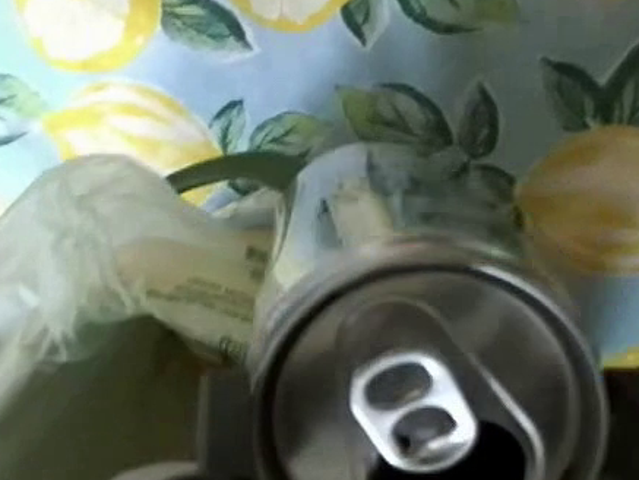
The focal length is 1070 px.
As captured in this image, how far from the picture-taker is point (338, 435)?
164mm

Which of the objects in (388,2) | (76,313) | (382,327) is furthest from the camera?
(388,2)

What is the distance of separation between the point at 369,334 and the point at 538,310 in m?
0.026

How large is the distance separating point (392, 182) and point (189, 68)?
31.3cm

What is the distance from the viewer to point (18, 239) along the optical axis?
1.064 feet

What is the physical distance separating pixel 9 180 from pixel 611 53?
29.2 centimetres

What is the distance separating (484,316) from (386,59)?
0.332 metres

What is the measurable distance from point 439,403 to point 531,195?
34.6 centimetres

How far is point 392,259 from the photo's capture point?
0.160m

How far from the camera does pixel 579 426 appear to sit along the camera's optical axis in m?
0.166

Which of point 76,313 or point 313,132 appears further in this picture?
point 313,132

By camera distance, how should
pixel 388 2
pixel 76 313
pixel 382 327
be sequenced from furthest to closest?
pixel 388 2, pixel 76 313, pixel 382 327

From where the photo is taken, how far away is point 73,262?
313 millimetres

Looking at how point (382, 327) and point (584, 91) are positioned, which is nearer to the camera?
point (382, 327)

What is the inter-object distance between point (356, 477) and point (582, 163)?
0.344 metres

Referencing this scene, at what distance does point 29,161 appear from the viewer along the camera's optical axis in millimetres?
531

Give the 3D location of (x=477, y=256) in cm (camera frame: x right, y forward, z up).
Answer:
(2.3, 16.1, -0.3)

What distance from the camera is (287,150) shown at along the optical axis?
50.5 centimetres

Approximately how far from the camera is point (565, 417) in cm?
16.5

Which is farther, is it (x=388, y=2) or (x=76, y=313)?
(x=388, y=2)

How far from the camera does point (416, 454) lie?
162 mm

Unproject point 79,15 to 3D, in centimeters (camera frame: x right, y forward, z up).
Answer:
(-11.2, 49.8, 10.4)

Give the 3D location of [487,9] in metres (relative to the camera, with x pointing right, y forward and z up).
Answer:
(0.070, 0.466, 0.097)
